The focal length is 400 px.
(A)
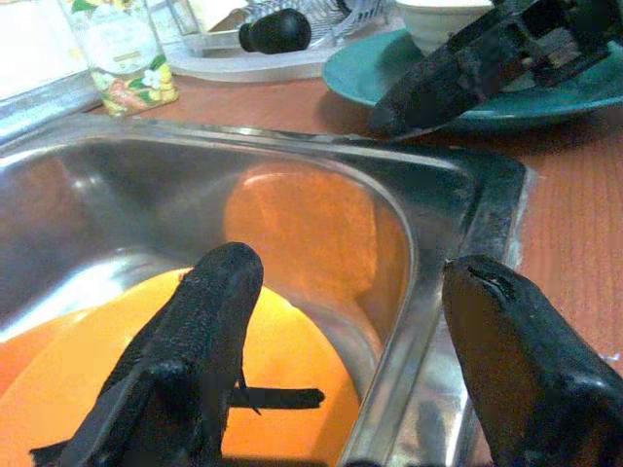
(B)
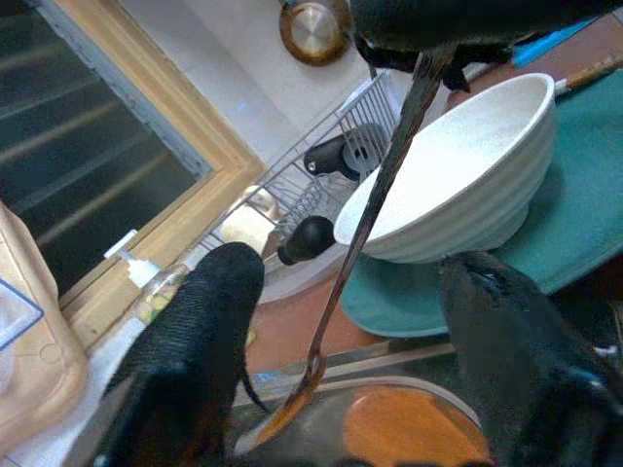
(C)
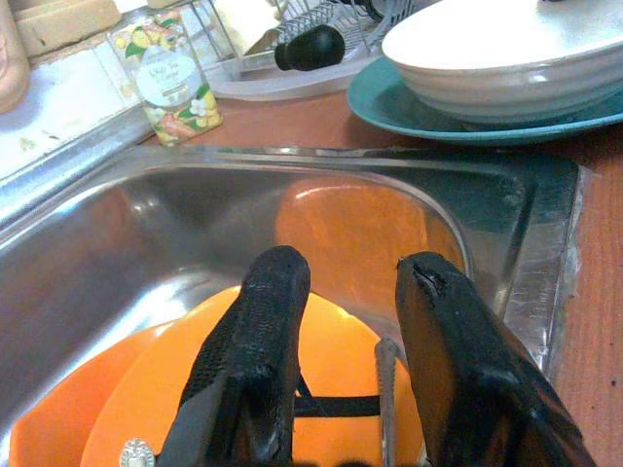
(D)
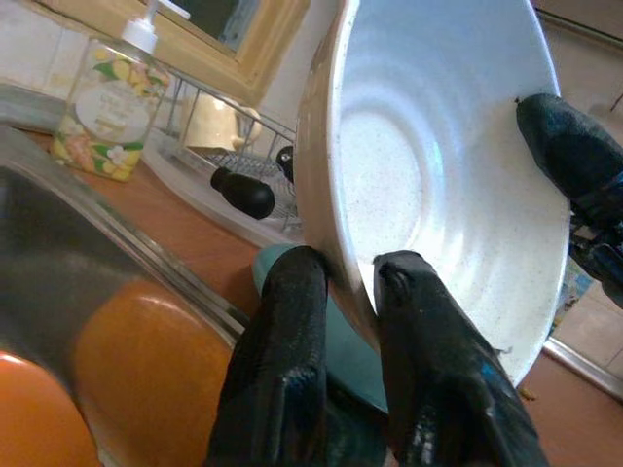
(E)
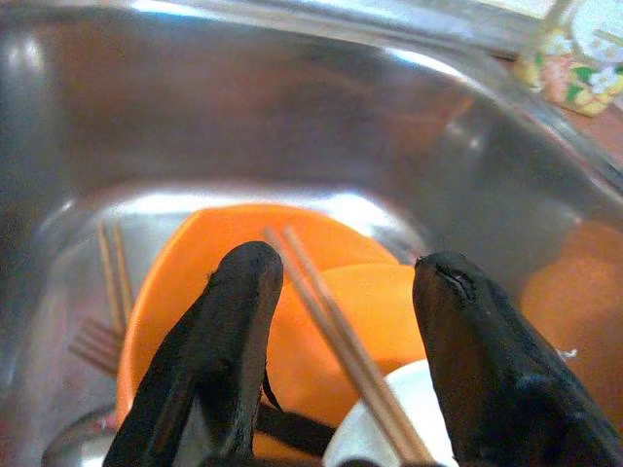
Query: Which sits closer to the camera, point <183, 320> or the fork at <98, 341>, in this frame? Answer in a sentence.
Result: Between point <183, 320> and the fork at <98, 341>, the one closer to the camera is point <183, 320>.
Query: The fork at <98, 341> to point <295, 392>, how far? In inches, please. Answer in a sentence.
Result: A straight line from the fork at <98, 341> to point <295, 392> would be 4.8 inches long.
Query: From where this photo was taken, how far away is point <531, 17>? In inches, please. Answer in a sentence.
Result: Along the camera's viewing axis, point <531, 17> is 14.8 inches out.
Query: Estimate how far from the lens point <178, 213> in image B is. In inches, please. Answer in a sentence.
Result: The estimated depth of point <178, 213> in image B from the camera is 26.8 inches.
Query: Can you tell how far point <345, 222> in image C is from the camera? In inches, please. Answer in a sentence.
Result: Point <345, 222> in image C sits 12.1 inches from the camera.
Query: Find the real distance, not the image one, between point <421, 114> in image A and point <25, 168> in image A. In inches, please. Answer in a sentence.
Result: Taking depth into account, point <421, 114> in image A and point <25, 168> in image A are 13.4 inches apart.
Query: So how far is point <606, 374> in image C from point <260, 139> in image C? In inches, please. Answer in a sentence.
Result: The distance separating point <606, 374> in image C and point <260, 139> in image C is roughly 12.9 inches.
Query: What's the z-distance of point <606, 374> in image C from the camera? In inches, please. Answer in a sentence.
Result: The distance between the lens and point <606, 374> in image C is 5.3 inches.
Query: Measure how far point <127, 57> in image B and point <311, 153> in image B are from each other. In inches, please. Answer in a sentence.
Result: The distance separating point <127, 57> in image B and point <311, 153> in image B is roughly 15.8 inches.
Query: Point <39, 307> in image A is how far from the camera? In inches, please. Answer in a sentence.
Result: The z-distance from the camera to point <39, 307> in image A is 14.3 inches.
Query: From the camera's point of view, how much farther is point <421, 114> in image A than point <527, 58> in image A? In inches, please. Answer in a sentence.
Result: Point <421, 114> in image A sits deeper in the scene than point <527, 58> in image A, by 1.2 inches.
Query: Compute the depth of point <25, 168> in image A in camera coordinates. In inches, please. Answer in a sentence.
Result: The distance between the camera and point <25, 168> in image A comes out to 13.6 inches.
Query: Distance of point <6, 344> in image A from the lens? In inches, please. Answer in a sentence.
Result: The camera sees point <6, 344> in image A at a depth of 11.3 inches.
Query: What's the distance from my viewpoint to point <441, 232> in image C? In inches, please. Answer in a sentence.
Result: The z-distance from the camera to point <441, 232> in image C is 8.7 inches.
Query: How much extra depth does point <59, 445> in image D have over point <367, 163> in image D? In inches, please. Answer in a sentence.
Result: The range offset of point <59, 445> in image D beyond point <367, 163> in image D is 4.9 inches.
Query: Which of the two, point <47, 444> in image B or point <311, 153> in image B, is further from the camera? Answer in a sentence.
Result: For point <47, 444> in image B versus point <311, 153> in image B, the deeper object is point <311, 153> in image B.
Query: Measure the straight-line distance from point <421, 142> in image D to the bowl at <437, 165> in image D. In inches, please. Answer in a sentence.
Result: The distance separating point <421, 142> in image D and the bowl at <437, 165> in image D is roughly 0.6 inches.
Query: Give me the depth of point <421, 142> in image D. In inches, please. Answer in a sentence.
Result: Looking through the camera, point <421, 142> in image D is about 7.2 inches away.
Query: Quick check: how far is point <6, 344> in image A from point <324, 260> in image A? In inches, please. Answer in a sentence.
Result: The distance of point <6, 344> in image A from point <324, 260> in image A is about 9.6 inches.
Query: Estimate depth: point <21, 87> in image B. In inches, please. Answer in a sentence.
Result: From the lens, point <21, 87> in image B is about 25.1 inches away.
